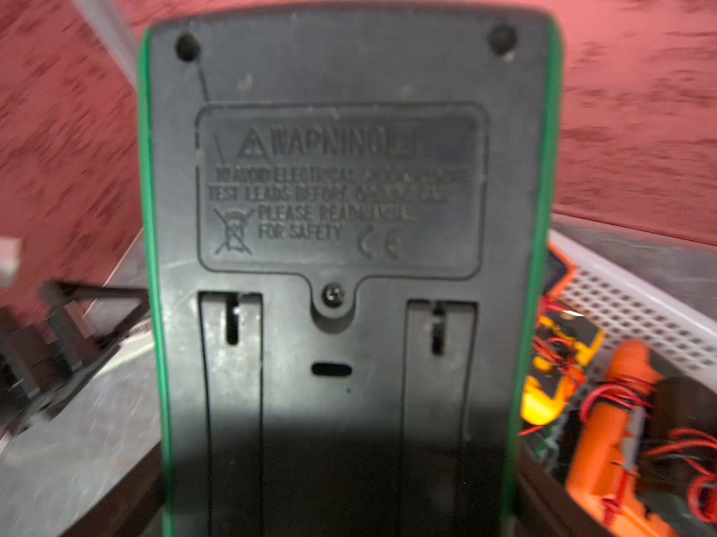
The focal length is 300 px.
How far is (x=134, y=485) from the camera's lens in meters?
0.062

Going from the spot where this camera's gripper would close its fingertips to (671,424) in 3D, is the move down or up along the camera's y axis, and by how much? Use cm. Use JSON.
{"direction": "down", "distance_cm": 7.0}

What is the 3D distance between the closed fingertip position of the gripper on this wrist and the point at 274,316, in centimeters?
5.7

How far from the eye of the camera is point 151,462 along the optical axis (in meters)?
0.067

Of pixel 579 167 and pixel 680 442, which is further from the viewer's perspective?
pixel 579 167

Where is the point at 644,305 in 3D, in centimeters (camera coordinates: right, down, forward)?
(28.8, 3.5, 33.6)

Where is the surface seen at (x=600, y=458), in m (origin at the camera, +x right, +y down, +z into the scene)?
(0.210, 0.155, 0.288)

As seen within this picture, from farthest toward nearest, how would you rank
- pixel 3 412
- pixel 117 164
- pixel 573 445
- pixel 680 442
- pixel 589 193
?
pixel 117 164
pixel 589 193
pixel 573 445
pixel 680 442
pixel 3 412

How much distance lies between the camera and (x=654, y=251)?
46.0 cm

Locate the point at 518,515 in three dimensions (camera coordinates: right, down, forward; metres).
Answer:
(0.032, 0.047, 0.066)

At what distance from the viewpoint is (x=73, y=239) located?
1.515ft

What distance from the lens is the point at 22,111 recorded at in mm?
362

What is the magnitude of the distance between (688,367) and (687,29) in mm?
300

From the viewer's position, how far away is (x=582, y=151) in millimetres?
415

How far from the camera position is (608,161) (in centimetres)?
41.7

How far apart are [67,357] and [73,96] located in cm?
44.7

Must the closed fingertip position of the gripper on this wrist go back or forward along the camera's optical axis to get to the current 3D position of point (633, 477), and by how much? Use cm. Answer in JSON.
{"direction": "forward", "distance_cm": 17.9}

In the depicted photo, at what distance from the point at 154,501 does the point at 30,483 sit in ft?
1.767

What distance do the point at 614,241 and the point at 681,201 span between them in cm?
8.2

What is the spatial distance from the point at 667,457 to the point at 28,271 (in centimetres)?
76.3

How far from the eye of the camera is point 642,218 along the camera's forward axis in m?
0.480

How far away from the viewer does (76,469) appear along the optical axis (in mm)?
370

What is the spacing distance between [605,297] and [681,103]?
20.0cm

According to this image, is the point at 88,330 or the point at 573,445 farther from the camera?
the point at 573,445

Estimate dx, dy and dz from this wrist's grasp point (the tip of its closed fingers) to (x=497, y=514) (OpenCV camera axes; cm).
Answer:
(3.5, -0.4, -3.3)

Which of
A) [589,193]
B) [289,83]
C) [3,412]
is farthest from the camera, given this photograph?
[589,193]

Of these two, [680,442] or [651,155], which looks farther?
[651,155]
